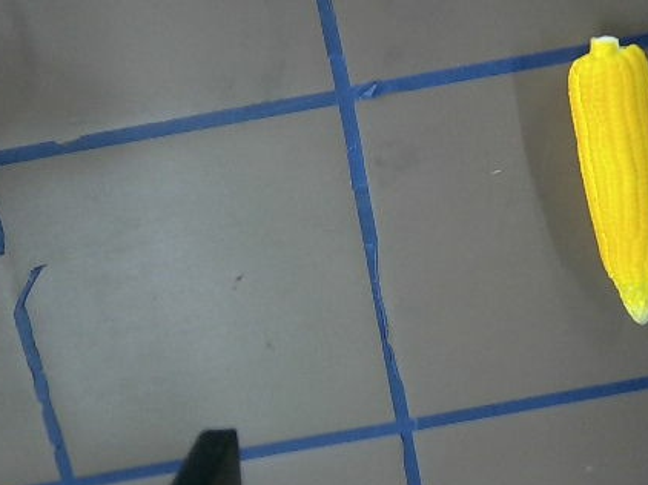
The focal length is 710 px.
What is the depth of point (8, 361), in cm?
49.3
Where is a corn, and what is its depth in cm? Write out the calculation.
Pixel: (608, 85)
Opposite edges: (603, 37), (644, 322)
Apparent size = sqrt((644 - 603)**2 + (322 - 37)**2) = 288 px
Actual size ~ 18.7 cm
Depth = focal length * actual size / apparent size = 710 * 18.7 / 288 = 46.1 cm
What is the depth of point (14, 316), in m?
0.486
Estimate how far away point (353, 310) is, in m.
0.492
